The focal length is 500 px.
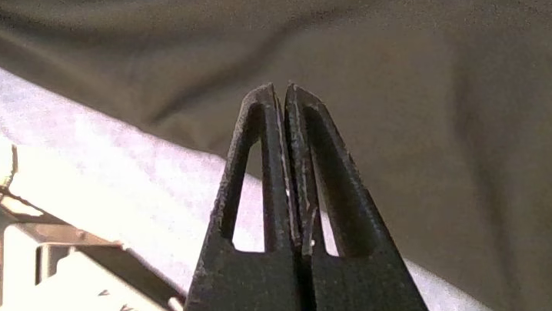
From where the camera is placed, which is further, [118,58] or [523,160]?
[118,58]

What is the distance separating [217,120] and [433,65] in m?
0.095

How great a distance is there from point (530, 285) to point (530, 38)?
0.266ft

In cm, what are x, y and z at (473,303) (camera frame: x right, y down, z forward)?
(7.2, 5.4, 19.2)

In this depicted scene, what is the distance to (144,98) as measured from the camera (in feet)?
0.780

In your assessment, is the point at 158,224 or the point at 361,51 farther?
the point at 158,224

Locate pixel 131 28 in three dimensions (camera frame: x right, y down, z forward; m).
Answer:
(-0.071, -0.062, 0.236)

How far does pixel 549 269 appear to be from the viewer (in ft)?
0.556

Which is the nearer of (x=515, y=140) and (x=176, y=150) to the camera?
(x=515, y=140)

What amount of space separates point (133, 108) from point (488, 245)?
16.8cm

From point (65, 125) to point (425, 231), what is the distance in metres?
0.215

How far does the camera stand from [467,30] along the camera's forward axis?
0.535ft

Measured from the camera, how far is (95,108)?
0.269 metres

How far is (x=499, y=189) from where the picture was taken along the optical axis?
6.84 inches

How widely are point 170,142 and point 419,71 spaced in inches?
4.97

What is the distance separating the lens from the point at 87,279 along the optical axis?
1.555ft

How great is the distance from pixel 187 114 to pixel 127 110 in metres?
0.042

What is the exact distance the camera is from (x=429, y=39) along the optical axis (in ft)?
0.554

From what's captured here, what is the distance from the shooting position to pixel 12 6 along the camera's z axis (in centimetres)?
27.6

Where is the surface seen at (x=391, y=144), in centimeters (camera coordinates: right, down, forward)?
(4.2, -0.5, 18.7)

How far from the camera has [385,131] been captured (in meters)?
0.186
